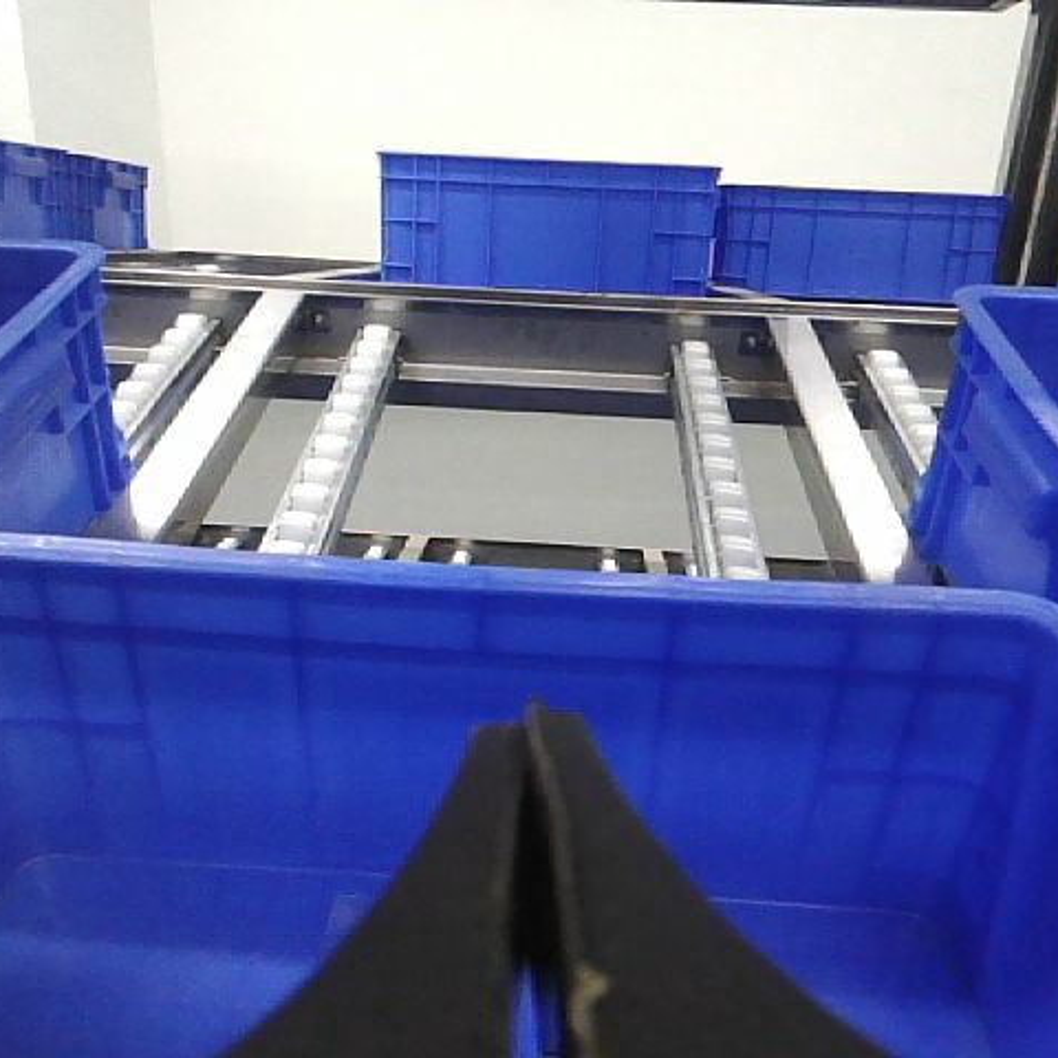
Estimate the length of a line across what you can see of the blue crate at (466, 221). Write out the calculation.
Actual span ≈ 40.3 cm
Edge pixels: (381, 217), (712, 232)
Apparent span = sqrt((712 - 381)^2 + (232 - 217)^2) = 331 px
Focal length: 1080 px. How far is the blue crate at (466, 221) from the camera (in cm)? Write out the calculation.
Distance = focal length * actual span / apparent span = 1080 * 40.3 / 331 = 131.5 cm
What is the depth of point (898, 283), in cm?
160.1
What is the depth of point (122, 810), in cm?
45.2
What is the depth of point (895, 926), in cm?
45.1
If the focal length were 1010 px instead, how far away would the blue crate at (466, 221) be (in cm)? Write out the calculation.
Distance = focal length * actual span / apparent span = 1010 * 40.3 / 331 = 123.0 cm
